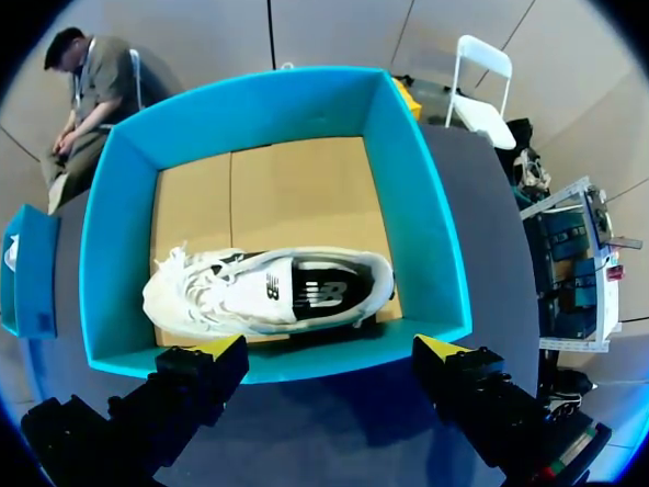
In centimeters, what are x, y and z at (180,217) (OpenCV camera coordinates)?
(-21.5, -4.1, 29.6)

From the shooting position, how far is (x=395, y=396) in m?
0.255

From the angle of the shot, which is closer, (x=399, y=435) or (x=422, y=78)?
(x=399, y=435)

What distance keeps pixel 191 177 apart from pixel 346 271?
10.98 inches

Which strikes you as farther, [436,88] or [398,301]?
[436,88]

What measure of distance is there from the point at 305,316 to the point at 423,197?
0.167 m

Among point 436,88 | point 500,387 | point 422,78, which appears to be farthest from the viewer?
point 436,88

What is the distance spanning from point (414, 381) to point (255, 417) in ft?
0.741

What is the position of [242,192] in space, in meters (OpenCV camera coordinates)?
(-0.117, -0.074, 0.311)

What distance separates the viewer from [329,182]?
0.322 meters

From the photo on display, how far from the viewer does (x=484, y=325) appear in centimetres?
28.6

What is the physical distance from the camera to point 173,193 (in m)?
0.303

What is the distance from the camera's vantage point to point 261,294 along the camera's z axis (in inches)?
7.10

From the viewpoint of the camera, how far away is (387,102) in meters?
0.230

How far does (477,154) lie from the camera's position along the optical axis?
0.373m

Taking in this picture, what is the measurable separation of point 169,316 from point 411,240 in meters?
0.275

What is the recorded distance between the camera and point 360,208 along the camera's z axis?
315mm

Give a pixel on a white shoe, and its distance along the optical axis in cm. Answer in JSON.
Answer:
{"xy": [251, 297], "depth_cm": 18.2}
